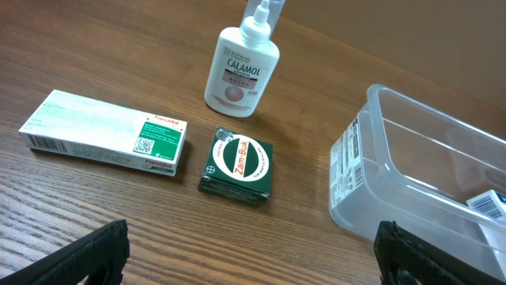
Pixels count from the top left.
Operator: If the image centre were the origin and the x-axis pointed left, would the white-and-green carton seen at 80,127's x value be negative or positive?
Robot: positive
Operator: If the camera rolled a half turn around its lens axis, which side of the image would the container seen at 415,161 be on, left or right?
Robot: left
